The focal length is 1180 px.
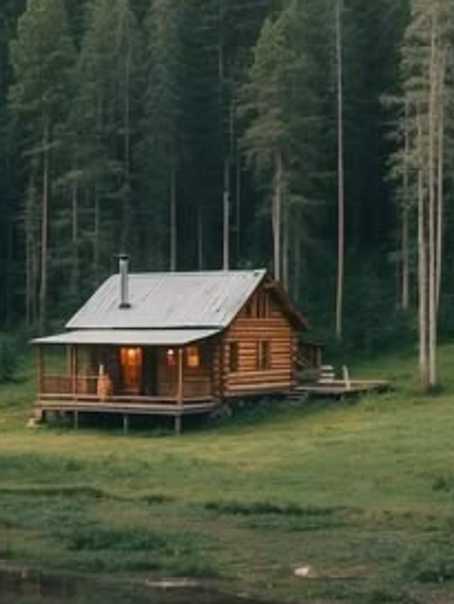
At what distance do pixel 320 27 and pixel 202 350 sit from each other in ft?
99.6

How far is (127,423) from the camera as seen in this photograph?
148 feet

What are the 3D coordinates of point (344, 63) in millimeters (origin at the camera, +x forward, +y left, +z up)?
(69545, -6809, 13957)

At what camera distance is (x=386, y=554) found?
2185 cm

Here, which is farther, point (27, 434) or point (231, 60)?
point (231, 60)

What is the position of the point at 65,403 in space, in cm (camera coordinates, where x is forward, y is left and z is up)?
(4619, 634, -399)

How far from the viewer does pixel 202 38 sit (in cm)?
7267

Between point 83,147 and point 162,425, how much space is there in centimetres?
2153

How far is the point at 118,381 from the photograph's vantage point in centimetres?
4758

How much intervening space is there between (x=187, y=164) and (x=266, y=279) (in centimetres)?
2252

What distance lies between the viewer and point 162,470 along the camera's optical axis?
33745 millimetres

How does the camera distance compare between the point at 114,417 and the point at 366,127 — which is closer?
the point at 114,417

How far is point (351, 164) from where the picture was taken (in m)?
71.0

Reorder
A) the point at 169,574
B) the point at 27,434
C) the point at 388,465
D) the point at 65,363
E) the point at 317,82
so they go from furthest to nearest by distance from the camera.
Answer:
the point at 317,82 > the point at 65,363 > the point at 27,434 > the point at 388,465 > the point at 169,574

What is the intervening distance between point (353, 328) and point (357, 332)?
1.34ft

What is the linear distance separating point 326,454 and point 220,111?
38.6 meters

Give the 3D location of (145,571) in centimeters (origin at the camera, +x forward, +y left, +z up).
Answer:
(2152, 149, -490)

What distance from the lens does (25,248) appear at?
71202mm

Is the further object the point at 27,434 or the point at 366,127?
the point at 366,127

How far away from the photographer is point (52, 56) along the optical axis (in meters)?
64.4

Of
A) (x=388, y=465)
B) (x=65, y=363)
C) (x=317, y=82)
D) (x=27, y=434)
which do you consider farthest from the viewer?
(x=317, y=82)

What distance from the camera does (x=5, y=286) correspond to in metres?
73.6

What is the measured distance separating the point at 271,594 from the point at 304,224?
154 feet
